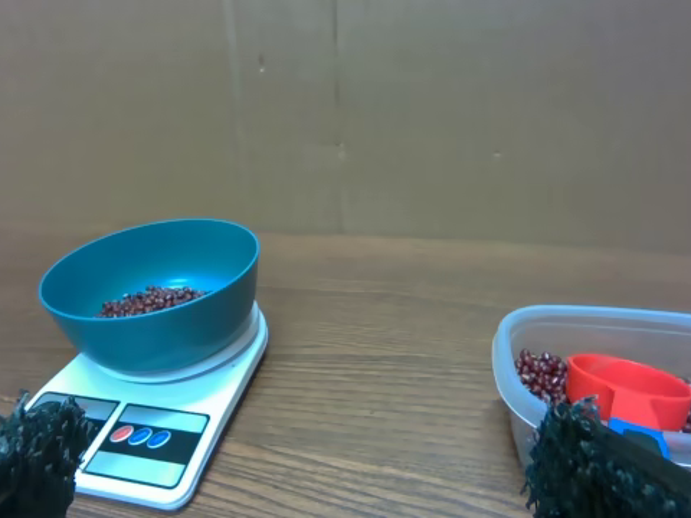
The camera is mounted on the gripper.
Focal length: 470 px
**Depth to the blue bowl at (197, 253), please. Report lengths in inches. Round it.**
Roughly 18 inches

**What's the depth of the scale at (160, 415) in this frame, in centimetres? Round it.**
Roughly 33 centimetres

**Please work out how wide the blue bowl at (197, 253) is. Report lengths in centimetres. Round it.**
Roughly 14 centimetres

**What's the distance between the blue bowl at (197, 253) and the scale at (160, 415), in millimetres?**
Roughly 164 millimetres

